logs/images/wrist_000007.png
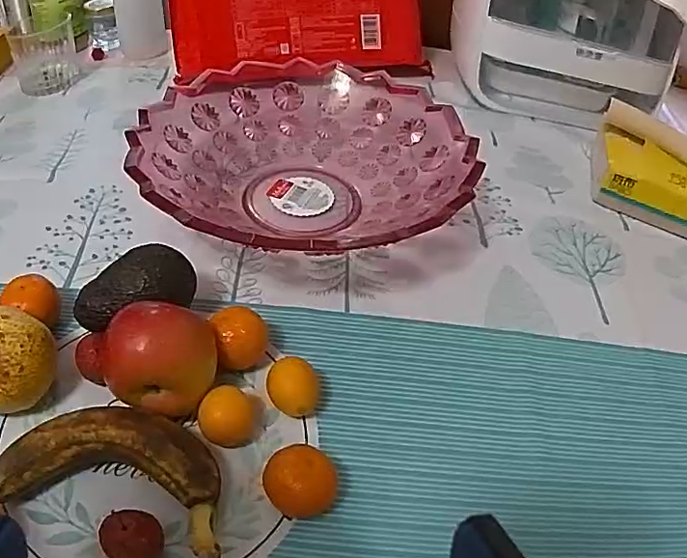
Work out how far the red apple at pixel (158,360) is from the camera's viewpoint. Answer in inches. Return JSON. {"result_in": 12.0}
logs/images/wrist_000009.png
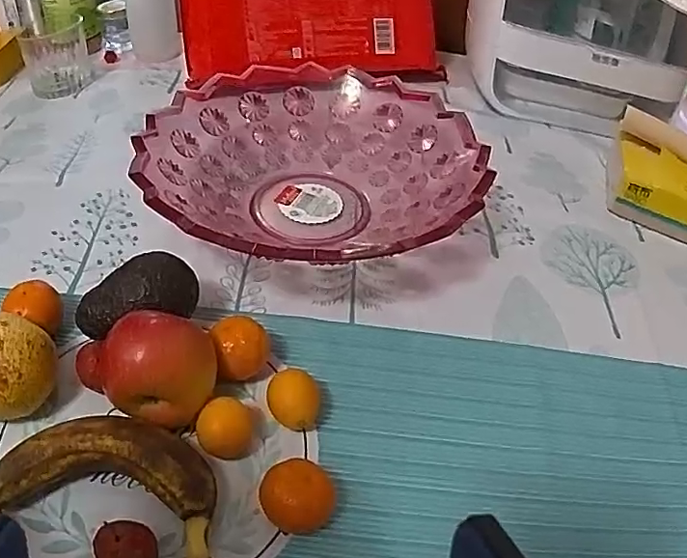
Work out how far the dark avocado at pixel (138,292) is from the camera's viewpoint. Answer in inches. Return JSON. {"result_in": 13.5}
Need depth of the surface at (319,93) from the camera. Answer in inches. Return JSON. {"result_in": 21.1}
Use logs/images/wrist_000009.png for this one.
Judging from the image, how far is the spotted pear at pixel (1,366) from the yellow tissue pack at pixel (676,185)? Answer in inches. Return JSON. {"result_in": 22.3}
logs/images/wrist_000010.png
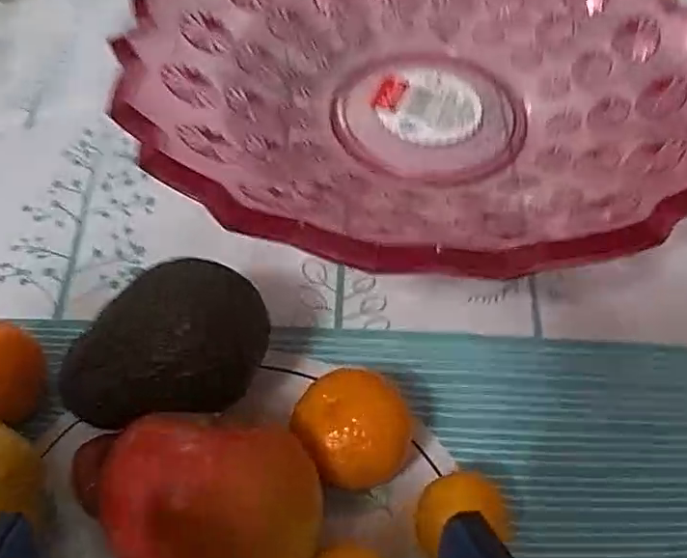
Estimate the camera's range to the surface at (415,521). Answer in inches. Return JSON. {"result_in": 7.0}
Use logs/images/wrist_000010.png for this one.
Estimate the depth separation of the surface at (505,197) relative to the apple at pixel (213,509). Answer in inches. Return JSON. {"result_in": 3.9}
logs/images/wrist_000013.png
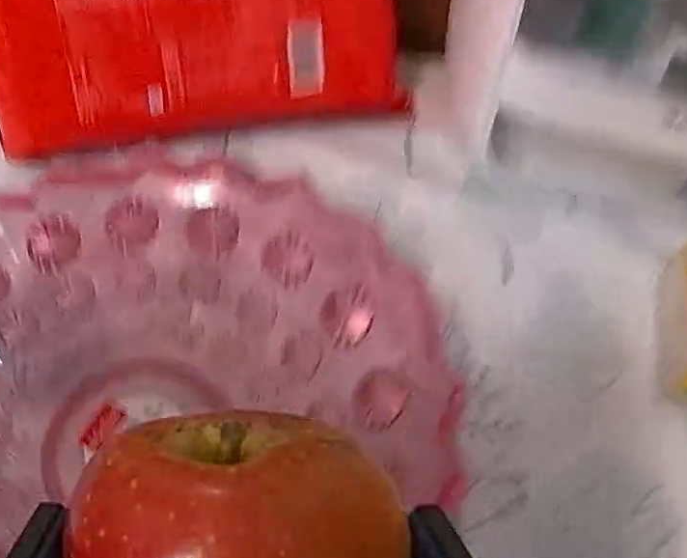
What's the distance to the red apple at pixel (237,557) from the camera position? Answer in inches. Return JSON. {"result_in": 3.1}
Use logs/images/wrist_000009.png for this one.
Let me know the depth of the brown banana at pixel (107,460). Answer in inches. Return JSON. {"result_in": 11.4}
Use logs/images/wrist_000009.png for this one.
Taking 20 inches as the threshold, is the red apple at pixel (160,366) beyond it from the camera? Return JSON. {"result": false}
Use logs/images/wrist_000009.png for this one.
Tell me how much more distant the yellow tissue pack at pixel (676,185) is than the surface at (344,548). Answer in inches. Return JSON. {"result_in": 7.8}
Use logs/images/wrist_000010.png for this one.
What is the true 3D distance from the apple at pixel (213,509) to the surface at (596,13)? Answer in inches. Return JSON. {"result_in": 11.6}
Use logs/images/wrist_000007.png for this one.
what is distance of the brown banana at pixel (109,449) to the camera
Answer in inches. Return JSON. {"result_in": 11.5}
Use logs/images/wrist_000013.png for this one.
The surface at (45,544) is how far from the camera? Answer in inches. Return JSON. {"result_in": 3.4}
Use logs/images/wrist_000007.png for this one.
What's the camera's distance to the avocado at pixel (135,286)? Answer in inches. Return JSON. {"result_in": 13.6}
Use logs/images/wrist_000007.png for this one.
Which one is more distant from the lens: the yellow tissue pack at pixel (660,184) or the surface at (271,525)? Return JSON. {"result": "yellow tissue pack at pixel (660,184)"}
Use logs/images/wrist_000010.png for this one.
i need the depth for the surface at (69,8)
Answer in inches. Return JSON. {"result_in": 15.3}
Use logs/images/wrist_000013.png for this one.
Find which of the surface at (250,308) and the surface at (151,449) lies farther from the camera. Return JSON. {"result": "surface at (250,308)"}
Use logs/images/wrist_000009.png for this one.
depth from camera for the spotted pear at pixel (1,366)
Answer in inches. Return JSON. {"result_in": 11.5}
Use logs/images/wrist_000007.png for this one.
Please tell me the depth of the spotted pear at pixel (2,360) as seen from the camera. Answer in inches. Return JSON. {"result_in": 11.5}
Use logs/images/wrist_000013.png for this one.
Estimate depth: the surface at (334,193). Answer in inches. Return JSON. {"result_in": 14.9}
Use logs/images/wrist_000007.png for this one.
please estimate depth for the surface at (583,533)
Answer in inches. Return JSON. {"result_in": 12.2}
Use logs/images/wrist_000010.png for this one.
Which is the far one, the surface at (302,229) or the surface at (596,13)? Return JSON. {"result": "surface at (596,13)"}
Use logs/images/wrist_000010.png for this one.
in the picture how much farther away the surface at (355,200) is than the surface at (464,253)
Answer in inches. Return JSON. {"result_in": 2.9}
